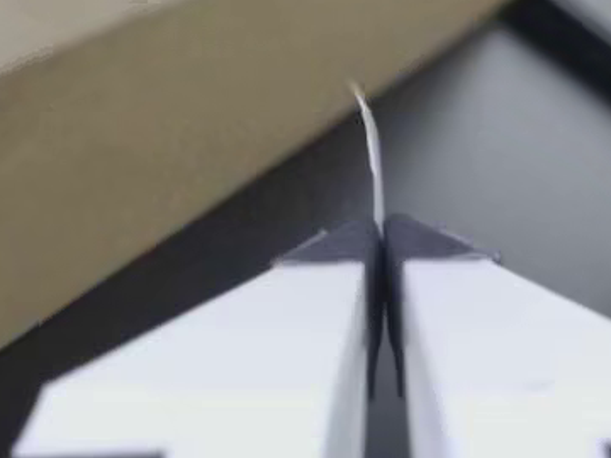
Q: 0.8 metres — is the spot at [472, 124] closer than that to the camera?
A: Yes.
Q: 0.6 metres — is the spot at [63, 231] closer than that to the camera?
A: Yes.
Q: 0.17 metres — is the spot at [218, 34] closer than that to the camera?
A: No.
Q: 1 metre — is the spot at [433, 126] closer than that to the camera?
A: Yes.
Q: 1 metre — is the spot at [550, 263] closer than that to the camera?
A: Yes.
Q: 0.2 metres — is the spot at [219, 240] closer than that to the camera?
A: No.
Q: Please report the distance between the lens and the spot at [297, 170]. Round it.
A: I'd say 0.43 metres.
